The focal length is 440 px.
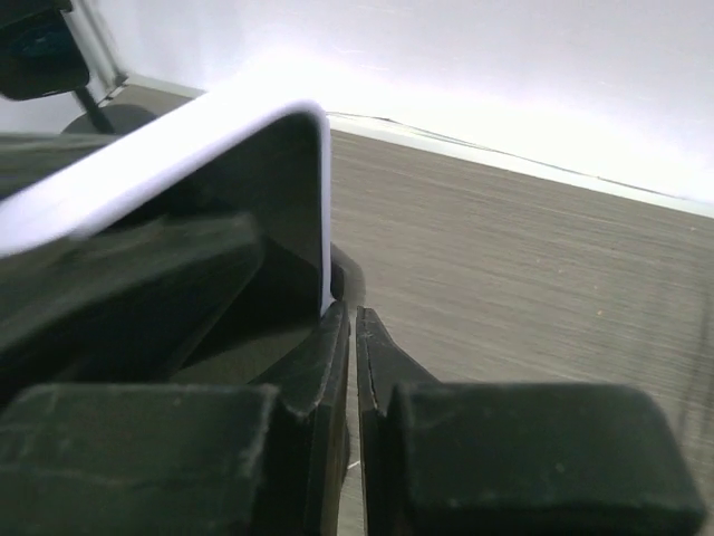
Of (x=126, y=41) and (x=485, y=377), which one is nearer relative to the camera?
(x=485, y=377)

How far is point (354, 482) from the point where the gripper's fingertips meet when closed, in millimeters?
192

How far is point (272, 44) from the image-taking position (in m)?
0.487

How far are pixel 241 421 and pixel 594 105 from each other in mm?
486

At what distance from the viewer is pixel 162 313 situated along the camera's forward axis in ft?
0.257

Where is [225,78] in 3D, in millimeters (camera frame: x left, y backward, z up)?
(167, -545, 237)

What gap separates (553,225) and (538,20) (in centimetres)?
18.1

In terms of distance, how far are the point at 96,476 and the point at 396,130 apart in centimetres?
51.5

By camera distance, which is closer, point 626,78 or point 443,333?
point 443,333

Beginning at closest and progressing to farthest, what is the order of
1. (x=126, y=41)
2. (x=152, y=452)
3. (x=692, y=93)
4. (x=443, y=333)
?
1. (x=152, y=452)
2. (x=443, y=333)
3. (x=692, y=93)
4. (x=126, y=41)

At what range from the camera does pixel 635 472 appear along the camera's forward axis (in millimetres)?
30

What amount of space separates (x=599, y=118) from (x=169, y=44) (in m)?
0.497

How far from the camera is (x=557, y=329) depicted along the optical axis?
35.2 centimetres

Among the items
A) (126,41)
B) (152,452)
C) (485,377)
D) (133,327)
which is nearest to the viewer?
(152,452)

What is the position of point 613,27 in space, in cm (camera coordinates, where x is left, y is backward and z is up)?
(-21.5, -36.5, 20.3)

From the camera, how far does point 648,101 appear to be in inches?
15.80

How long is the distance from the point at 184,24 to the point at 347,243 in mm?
336

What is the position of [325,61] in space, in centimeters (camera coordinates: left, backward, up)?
(3.7, -48.5, 22.9)

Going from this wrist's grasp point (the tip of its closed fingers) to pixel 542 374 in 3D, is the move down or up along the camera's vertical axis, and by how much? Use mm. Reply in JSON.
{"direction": "down", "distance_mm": 64}

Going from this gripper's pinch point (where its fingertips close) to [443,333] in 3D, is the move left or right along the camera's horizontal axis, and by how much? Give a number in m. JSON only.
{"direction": "right", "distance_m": 0.071}

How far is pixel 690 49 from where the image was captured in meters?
0.360

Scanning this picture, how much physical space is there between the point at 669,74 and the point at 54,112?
68.2cm

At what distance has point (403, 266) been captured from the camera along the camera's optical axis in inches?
15.30

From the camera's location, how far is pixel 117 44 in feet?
1.790

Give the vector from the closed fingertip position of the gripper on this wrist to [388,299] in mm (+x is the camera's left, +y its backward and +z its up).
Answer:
(-28, -221, -9)

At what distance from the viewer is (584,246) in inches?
15.68
